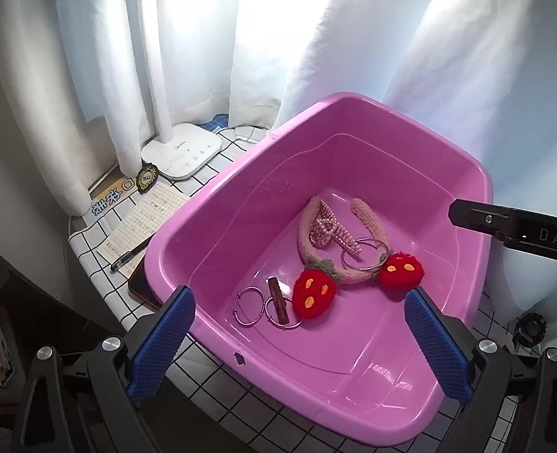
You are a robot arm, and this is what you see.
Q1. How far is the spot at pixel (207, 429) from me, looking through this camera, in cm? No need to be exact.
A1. 81 cm.

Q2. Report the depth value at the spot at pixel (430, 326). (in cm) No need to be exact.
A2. Estimated at 8 cm.

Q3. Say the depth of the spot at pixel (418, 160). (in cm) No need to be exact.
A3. Estimated at 34 cm.

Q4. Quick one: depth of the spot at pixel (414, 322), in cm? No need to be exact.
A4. Looks like 10 cm.

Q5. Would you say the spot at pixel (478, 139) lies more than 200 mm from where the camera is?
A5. yes

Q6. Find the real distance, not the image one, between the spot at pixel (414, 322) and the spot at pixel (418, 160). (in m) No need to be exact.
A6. My estimate is 0.31 m.

